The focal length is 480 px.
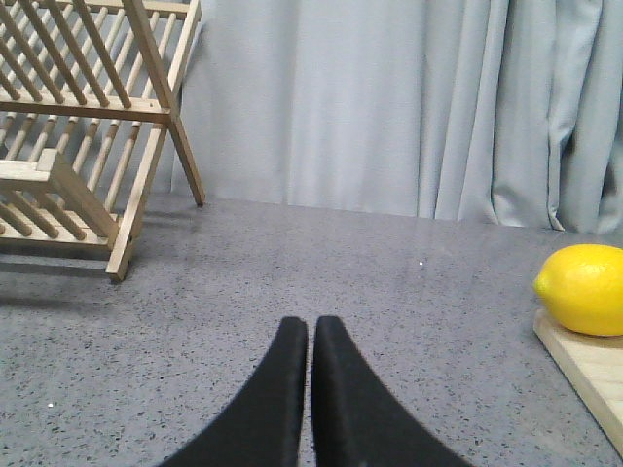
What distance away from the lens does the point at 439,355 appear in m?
0.341

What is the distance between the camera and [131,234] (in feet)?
1.442

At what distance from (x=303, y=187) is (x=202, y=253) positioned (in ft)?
0.858

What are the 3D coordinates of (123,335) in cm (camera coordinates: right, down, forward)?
(-13.3, 8.5, 34.0)

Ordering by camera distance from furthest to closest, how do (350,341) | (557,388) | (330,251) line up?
(330,251), (557,388), (350,341)

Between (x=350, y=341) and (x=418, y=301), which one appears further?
(x=418, y=301)

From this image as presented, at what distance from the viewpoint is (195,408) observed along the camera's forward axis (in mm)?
271

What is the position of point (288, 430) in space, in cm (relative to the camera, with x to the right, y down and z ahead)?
(-0.3, 3.0, 6.7)

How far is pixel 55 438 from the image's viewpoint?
0.243 m

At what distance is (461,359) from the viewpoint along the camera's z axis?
339 mm

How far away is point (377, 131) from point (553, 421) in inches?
18.64

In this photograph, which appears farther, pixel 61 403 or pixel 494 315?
pixel 494 315

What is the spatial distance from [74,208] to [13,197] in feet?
0.131

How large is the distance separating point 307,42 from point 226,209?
26.3 cm

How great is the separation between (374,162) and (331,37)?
0.187 meters

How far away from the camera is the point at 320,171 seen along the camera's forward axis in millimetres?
723

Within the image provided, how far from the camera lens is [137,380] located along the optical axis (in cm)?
29.2

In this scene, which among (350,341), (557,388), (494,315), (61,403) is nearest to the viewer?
(350,341)

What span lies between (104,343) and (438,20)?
0.581 m

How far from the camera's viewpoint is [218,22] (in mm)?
654

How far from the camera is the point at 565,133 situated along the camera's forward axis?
0.640 meters

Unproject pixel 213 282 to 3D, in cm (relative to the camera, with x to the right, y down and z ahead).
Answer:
(-8.9, 6.2, 43.5)

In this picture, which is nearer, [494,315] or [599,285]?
[599,285]
